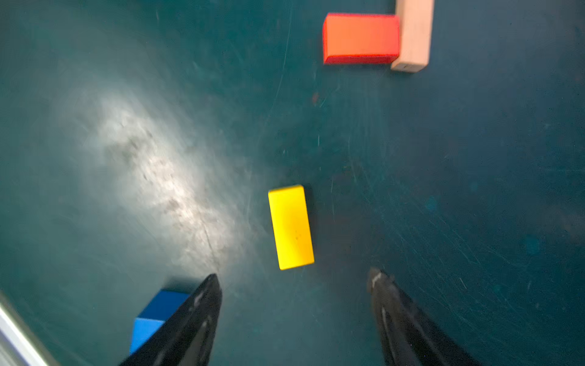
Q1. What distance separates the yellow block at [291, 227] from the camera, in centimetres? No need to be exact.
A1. 17

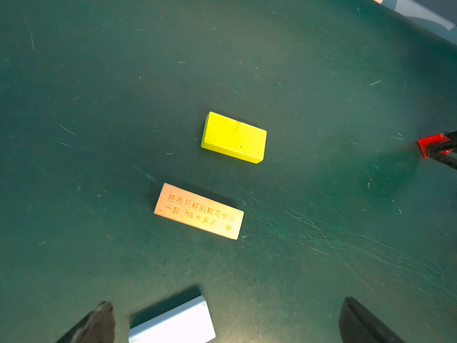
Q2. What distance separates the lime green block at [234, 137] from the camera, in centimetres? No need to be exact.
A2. 21

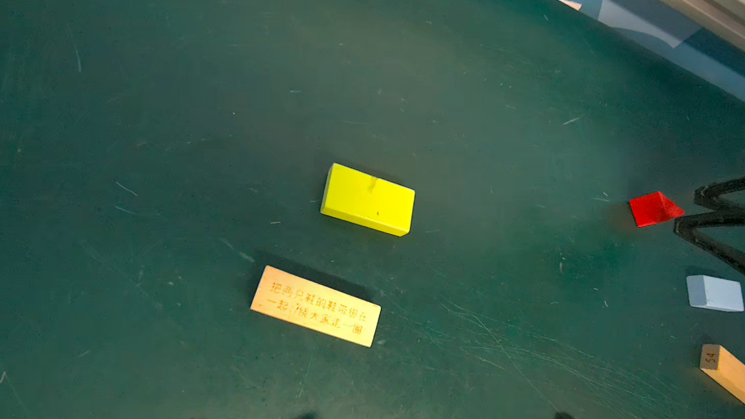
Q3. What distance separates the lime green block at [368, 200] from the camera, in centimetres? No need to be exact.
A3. 22

